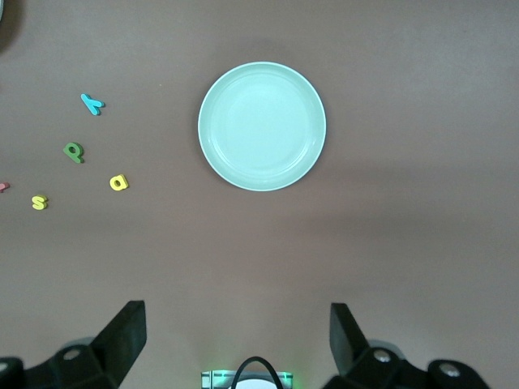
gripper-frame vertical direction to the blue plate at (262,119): Up.
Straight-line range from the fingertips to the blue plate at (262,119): 0.38 metres.
